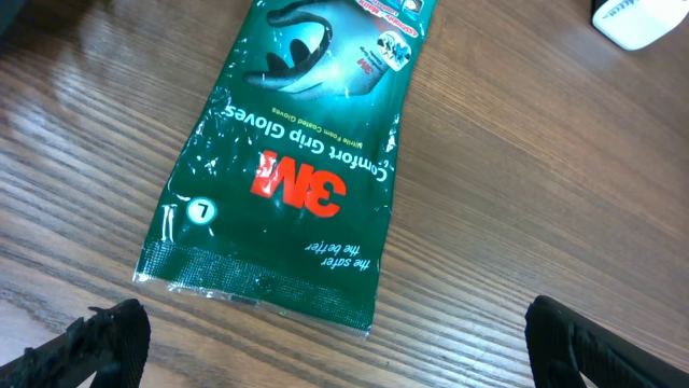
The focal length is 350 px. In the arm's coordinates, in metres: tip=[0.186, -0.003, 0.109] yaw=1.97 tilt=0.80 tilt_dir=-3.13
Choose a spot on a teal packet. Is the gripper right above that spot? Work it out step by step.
Teal packet: at (271, 221)
Going straight down, the gripper lands at: (265, 302)
Gap right in the picture ≈ -0.001 m
Gap up in the picture ≈ 0.046 m
Picture right, in the arm's axes = (cos(yaw), sin(yaw)) = (cos(1.97), sin(1.97)) = (-0.389, 0.921)
Picture up, in the arm's axes = (-sin(yaw), cos(yaw)) = (-0.921, -0.389)
Move = gap right * picture right + gap up * picture up = -0.001 * (-0.389, 0.921) + 0.046 * (-0.921, -0.389) = (-0.042, -0.019) m
New position = tip + move = (0.186, -0.003) + (-0.042, -0.019) = (0.144, -0.022) m
Distance to move = sqrt((-0.042)^2 + (-0.019)^2) = 0.046 m
Lined up (within 0.02 m)? 0.046 >= 0.02, so no
